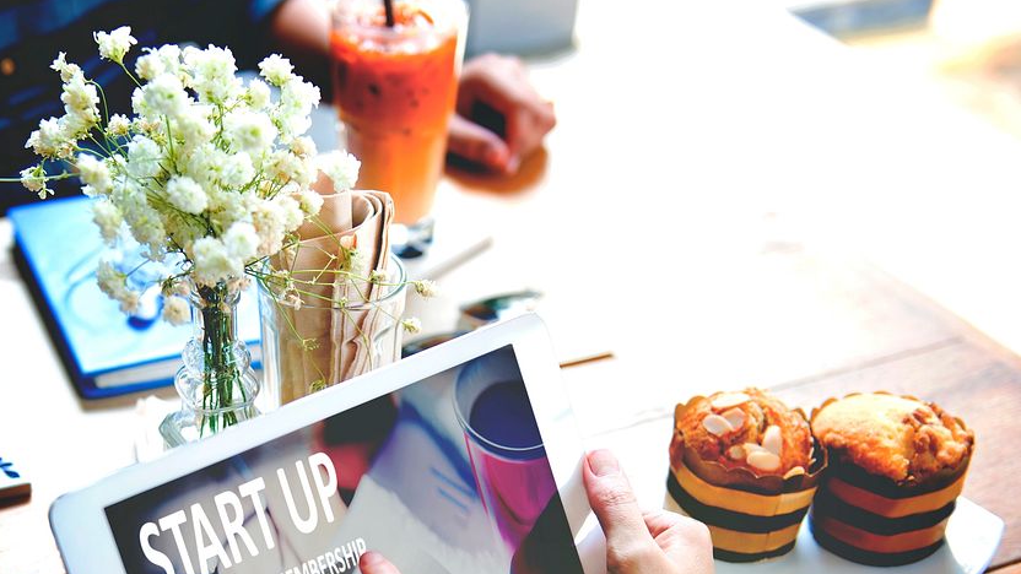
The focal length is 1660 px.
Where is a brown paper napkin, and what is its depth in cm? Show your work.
Location: (333, 293)
Opposite edges: (303, 394), (362, 190)
Size in the image = √((362 - 303)² + (394 - 190)²) = 212 px
Actual size ≈ 10.5 cm
Depth = focal length · actual size / size in the image = 1660 · 10.5 / 212 = 82.2 cm
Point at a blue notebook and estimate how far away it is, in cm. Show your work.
Location: (91, 312)
Opposite edges: (7, 216), (172, 375)
Size in the image = √((172 - 7)² + (375 - 216)²) = 229 px
Actual size ≈ 14.0 cm
Depth = focal length · actual size / size in the image = 1660 · 14.0 / 229 = 101.5 cm
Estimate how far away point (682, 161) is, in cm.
125.0
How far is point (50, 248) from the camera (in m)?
1.07
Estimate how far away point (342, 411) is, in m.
0.76
